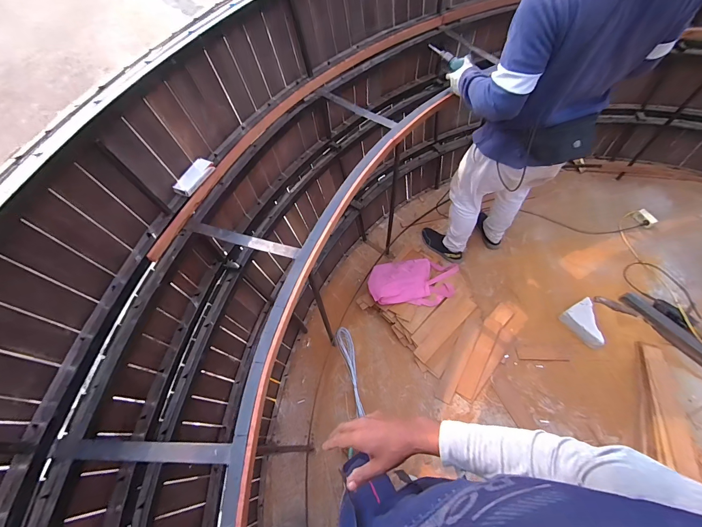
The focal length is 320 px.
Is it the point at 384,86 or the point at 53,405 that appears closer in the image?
the point at 53,405

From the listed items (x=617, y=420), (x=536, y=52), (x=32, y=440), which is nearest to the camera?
(x=32, y=440)

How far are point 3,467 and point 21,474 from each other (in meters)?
0.034

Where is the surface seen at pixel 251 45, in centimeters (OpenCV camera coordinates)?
(-30.8, -67.5, 97.7)

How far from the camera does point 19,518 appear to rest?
0.574 meters

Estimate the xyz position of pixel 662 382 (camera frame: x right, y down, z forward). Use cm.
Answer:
(141.0, 54.0, 142.6)

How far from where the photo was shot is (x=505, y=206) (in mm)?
1488

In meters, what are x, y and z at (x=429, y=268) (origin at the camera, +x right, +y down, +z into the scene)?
(0.386, 0.027, 1.545)

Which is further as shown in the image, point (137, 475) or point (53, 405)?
point (137, 475)

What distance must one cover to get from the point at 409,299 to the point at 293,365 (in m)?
0.621

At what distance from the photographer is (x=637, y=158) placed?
6.204ft

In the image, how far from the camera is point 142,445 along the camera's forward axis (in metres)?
0.637

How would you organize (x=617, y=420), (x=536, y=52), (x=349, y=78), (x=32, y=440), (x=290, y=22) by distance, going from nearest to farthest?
(x=32, y=440) < (x=536, y=52) < (x=290, y=22) < (x=349, y=78) < (x=617, y=420)

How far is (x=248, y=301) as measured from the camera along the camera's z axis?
123.2cm

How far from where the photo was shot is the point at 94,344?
0.723m

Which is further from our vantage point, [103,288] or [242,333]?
[242,333]

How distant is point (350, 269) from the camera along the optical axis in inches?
66.28

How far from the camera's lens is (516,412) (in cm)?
138.7

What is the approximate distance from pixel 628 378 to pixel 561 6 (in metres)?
1.512

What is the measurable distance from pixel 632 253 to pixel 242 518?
7.085 feet

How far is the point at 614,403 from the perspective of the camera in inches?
53.98

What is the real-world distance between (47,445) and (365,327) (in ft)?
3.704

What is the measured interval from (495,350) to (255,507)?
121.7 cm
